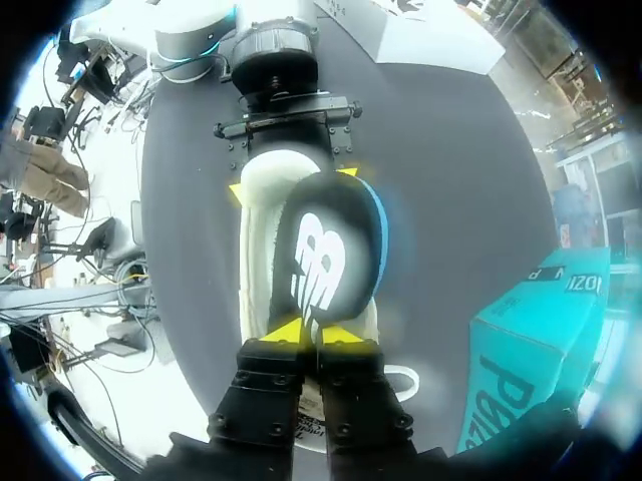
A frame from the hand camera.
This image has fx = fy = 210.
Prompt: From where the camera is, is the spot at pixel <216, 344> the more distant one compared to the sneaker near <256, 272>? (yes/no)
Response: Yes.

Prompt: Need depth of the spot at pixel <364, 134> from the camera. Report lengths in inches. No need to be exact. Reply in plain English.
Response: The camera sees the spot at pixel <364, 134> at a depth of 9 in.

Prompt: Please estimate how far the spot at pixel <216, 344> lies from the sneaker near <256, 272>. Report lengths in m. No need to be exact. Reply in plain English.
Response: A straight line from the spot at pixel <216, 344> to the sneaker near <256, 272> would be 0.16 m long.

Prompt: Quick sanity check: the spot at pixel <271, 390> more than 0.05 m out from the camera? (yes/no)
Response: Yes.

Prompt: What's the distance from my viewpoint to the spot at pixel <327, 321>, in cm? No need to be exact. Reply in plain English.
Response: From the viewpoint of this photo, the spot at pixel <327, 321> is 10 cm away.

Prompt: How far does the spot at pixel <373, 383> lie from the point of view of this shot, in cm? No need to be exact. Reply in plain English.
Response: The camera sees the spot at pixel <373, 383> at a depth of 6 cm.

